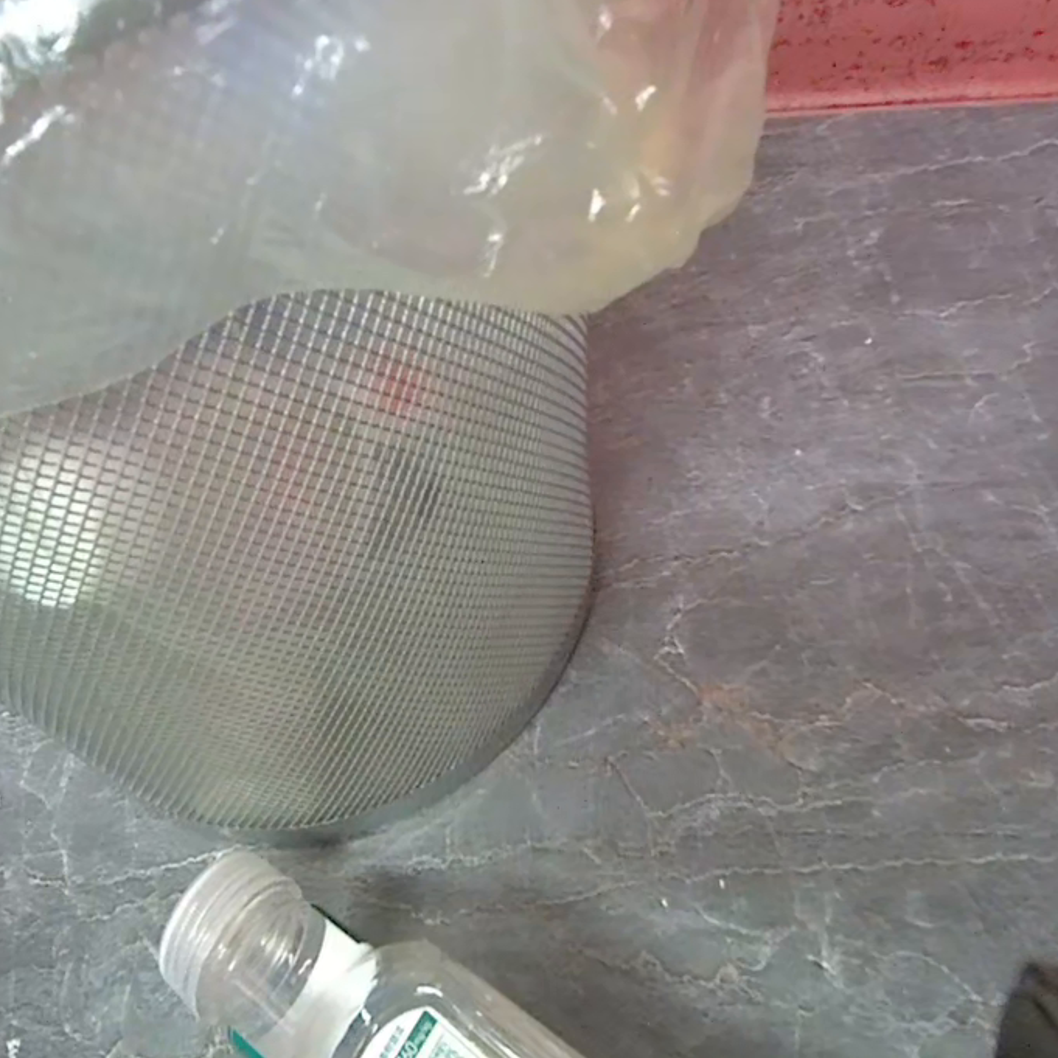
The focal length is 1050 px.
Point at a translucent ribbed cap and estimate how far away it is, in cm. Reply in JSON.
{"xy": [244, 934], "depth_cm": 28.6}
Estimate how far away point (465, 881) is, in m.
0.331
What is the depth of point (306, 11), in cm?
12.6
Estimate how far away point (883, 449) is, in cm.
39.8
